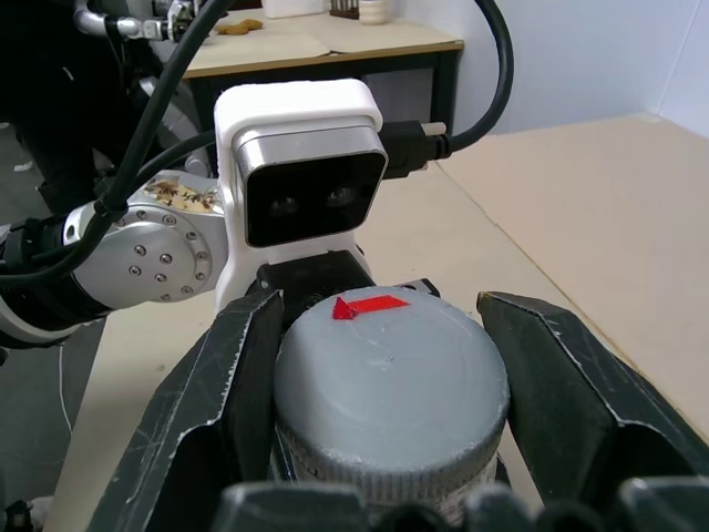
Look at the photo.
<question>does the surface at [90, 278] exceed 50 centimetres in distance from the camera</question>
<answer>No</answer>
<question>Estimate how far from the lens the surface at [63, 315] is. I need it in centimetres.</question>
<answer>22.9 centimetres</answer>
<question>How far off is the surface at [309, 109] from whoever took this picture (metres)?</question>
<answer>0.118 metres</answer>
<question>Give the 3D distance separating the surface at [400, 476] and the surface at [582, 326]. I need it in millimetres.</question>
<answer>39 millimetres</answer>
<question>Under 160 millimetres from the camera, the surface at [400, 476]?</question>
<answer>Yes</answer>
